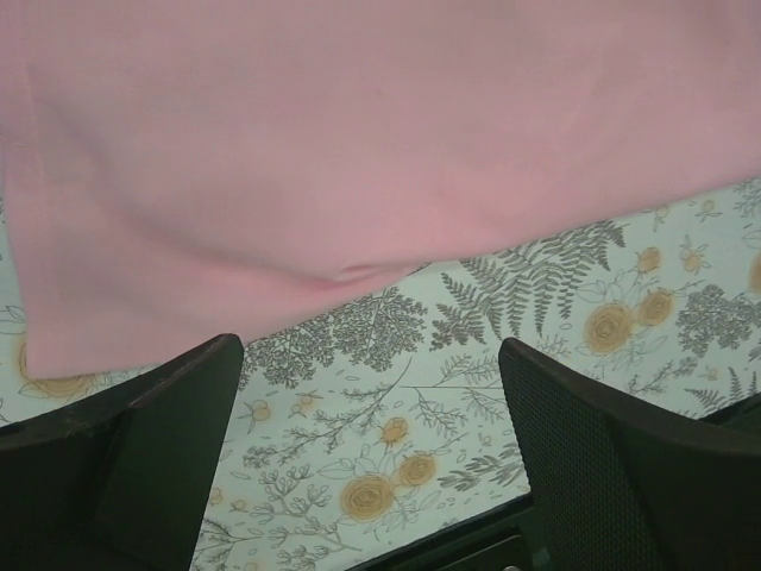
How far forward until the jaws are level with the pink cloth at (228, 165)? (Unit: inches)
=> Roughly 5.4 inches ahead of the tips.
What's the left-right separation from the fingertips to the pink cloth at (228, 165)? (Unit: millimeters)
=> Approximately 79 millimeters left.
